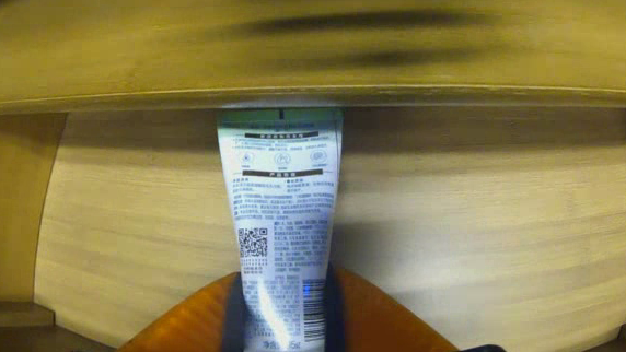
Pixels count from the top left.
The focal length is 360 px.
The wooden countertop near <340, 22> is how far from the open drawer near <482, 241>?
0.184 m
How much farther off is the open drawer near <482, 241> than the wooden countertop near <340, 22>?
0.092 m
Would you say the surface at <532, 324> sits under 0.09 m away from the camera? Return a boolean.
false
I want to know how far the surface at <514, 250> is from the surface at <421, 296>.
0.074 m
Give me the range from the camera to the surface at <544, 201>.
0.224 m
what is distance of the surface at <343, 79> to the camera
0.122 m
